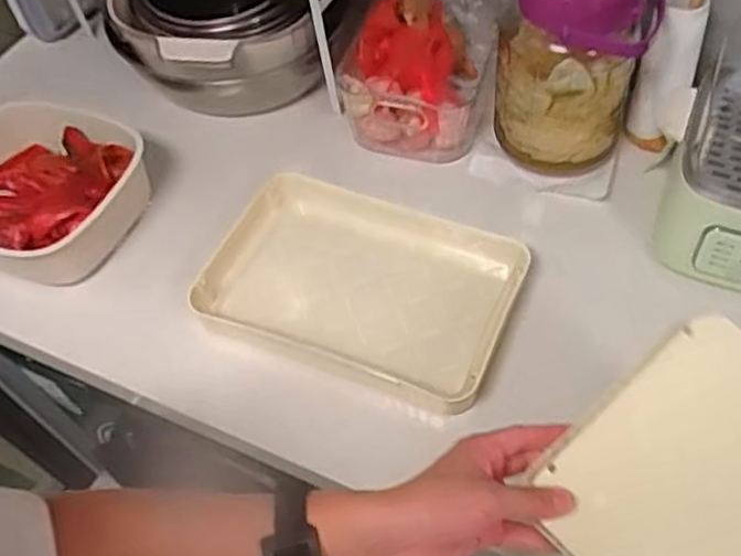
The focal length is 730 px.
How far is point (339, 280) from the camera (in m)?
0.78
